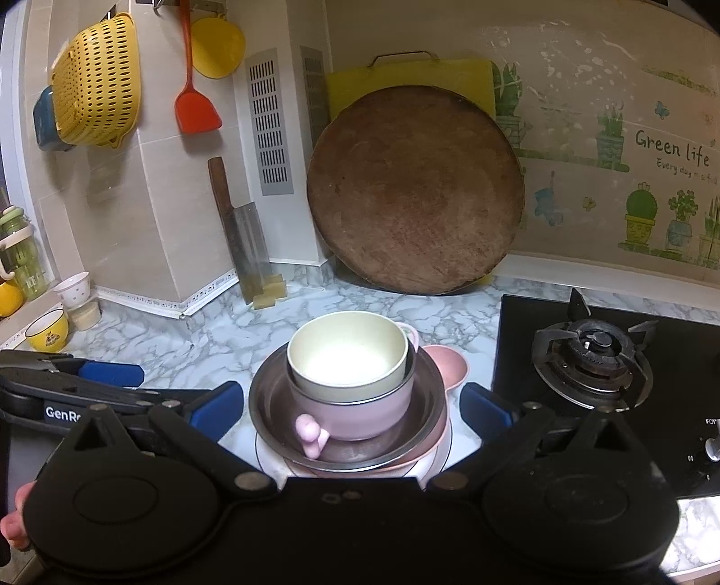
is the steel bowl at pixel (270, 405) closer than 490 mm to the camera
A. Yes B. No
A

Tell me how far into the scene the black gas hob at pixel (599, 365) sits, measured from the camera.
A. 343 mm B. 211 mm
A

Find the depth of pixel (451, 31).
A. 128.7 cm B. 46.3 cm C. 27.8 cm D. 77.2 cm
B

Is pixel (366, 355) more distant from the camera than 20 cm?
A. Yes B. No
A

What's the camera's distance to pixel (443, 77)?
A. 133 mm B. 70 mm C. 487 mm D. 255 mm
C

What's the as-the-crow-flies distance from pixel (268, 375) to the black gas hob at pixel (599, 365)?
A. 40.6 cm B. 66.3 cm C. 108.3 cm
A

